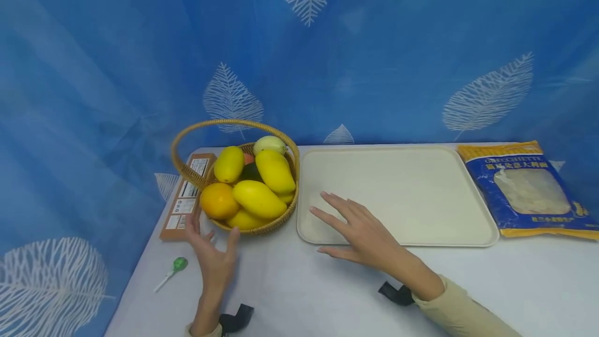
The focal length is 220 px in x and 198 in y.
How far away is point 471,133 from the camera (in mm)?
624

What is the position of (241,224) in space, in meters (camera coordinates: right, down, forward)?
(-0.120, 0.132, 0.469)

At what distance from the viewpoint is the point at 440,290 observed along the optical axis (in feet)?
1.041

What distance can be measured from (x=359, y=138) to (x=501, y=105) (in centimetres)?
34.3

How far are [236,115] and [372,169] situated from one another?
15.36 inches

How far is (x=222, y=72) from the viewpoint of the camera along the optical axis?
50.3cm

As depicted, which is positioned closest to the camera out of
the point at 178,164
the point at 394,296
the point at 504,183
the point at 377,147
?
the point at 394,296

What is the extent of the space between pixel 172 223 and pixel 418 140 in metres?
0.725

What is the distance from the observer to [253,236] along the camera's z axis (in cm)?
50.8

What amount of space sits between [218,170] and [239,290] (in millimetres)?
285

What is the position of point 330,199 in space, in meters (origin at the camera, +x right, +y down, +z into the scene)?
(0.061, 0.062, 0.402)

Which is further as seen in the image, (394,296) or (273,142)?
(273,142)

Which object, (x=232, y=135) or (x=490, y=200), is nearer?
(x=490, y=200)

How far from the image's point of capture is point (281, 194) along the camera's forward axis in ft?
1.590

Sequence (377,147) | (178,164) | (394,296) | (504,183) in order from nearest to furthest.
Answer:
(394,296) → (178,164) → (504,183) → (377,147)

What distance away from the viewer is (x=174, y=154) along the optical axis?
0.410 metres

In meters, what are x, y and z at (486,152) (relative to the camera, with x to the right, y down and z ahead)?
(0.481, -0.046, 0.557)

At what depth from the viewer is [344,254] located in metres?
0.370

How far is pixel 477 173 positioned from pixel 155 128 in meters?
0.819

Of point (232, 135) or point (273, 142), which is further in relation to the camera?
point (232, 135)

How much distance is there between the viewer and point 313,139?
0.683 m

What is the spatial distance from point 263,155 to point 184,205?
26.5 cm

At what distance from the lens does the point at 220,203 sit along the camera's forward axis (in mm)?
447
